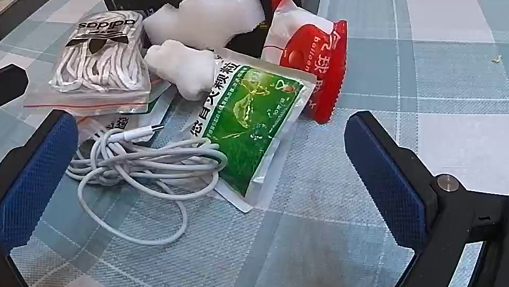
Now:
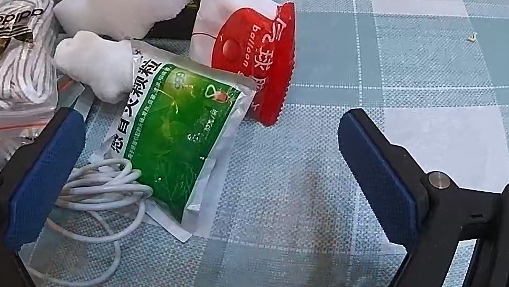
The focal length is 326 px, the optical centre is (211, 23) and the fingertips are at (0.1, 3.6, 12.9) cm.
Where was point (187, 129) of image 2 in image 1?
[258, 116]
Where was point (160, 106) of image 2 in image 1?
[238, 97]
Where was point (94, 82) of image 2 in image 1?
[179, 81]
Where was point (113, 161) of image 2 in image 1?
[192, 141]
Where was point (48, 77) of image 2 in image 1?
[141, 71]
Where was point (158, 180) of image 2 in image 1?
[230, 157]
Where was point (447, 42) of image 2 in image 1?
[475, 63]
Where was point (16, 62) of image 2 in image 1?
[113, 57]
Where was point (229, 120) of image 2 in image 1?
[294, 108]
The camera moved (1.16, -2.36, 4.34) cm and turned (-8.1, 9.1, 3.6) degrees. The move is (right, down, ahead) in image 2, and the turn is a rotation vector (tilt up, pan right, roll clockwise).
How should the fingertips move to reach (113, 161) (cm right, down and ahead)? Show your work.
Match in image 1: (192, 141)
Lens distortion: too large to triangulate
Depth by eye ≈ 14.4 cm
Right of the camera ≈ -4.8 cm
Down from the camera ≈ 6.8 cm
Offset = (right, down, depth) − fingertips = (-4.8, 6.8, 14.4) − (0.1, 3.6, 12.9) = (-4.9, 3.2, 1.5) cm
If I closed now, would that point be between the fingertips? no
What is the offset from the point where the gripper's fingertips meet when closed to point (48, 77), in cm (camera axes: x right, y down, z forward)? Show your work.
Match in image 1: (141, 71)
Lens distortion: too large to triangulate
Depth by eye ≈ 16.2 cm
Right of the camera ≈ -9.0 cm
Down from the camera ≈ 3.0 cm
Offset = (right, down, depth) − fingertips = (-9.0, 3.0, 16.2) − (0.1, 3.6, 12.9) = (-9.1, -0.6, 3.3) cm
If I closed now, would that point be between the fingertips? no
